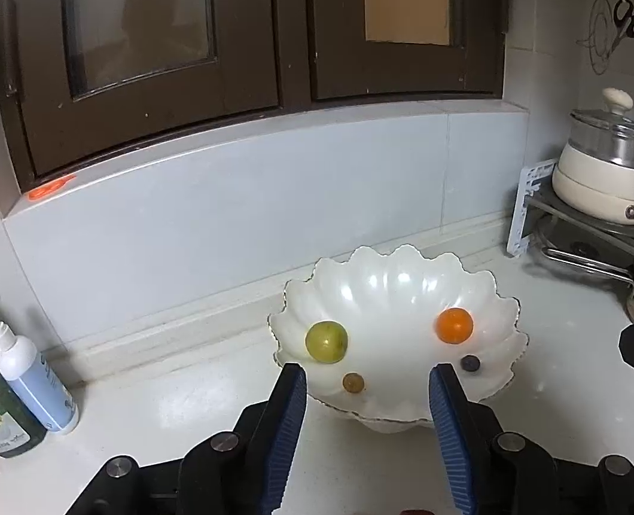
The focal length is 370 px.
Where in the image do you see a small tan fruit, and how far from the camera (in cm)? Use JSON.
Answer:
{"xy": [353, 383], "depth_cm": 36.8}

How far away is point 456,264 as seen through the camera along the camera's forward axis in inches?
18.32

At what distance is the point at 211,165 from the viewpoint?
15.37 inches

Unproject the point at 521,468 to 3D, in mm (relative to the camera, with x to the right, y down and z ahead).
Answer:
(41, 44, 58)

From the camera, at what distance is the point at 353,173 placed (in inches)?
18.09

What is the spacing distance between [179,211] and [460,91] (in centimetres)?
46.8

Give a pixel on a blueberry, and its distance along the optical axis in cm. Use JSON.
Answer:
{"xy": [471, 364], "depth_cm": 37.0}

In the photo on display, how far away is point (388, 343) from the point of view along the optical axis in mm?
436

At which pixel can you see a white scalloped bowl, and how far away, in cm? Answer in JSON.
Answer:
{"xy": [402, 292], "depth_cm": 49.0}

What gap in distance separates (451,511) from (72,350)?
19.34 inches

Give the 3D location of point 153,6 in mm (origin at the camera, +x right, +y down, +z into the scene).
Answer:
(-208, -300, 335)

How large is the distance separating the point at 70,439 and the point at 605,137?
0.80 metres

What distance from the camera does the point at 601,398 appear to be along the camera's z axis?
1.021 ft

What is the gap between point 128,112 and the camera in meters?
0.38

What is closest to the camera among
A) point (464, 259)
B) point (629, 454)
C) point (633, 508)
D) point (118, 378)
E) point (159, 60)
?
point (633, 508)

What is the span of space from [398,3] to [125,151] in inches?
16.57

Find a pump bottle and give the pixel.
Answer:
[33, 376]

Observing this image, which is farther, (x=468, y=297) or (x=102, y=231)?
(x=468, y=297)

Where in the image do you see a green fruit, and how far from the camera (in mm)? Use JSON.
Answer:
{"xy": [326, 341], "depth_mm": 395}

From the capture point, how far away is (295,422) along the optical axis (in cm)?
9.7

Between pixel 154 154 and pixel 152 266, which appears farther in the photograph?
pixel 152 266

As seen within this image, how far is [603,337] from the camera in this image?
0.39 metres
